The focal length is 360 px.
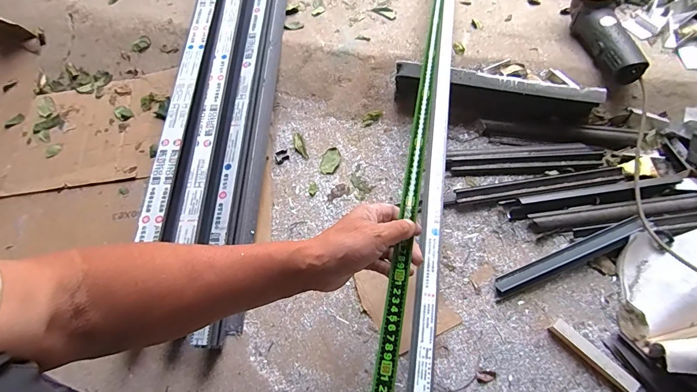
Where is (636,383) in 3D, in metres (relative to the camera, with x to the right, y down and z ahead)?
(0.396, 0.259, 0.499)

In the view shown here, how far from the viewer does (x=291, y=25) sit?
2.864 ft

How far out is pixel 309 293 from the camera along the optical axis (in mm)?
618

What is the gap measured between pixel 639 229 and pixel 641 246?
3.7 cm

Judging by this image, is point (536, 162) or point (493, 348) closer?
point (493, 348)

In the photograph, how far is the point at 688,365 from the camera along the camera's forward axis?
0.465m

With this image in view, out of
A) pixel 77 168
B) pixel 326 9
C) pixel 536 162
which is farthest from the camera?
pixel 326 9

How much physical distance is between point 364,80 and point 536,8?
0.456m

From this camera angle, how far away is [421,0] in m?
0.913

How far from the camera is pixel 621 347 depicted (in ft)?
1.749

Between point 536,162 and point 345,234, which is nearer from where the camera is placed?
point 345,234

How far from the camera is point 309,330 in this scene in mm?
591

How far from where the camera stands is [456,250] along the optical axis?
63.2 cm

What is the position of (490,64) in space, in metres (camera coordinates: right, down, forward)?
(0.292, -0.271, 0.747)

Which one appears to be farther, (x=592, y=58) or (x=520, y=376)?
(x=592, y=58)

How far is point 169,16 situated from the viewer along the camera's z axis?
92.0 centimetres

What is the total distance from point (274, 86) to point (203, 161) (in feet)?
0.878

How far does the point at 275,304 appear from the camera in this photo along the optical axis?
61.6 cm

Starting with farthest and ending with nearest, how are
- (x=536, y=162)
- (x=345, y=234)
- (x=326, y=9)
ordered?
(x=326, y=9)
(x=536, y=162)
(x=345, y=234)

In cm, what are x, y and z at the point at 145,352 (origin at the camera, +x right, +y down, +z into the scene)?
(-33.2, 25.5, 59.2)

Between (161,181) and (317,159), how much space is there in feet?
0.959

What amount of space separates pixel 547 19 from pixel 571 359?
28.37 inches

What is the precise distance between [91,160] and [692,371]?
1.093 metres
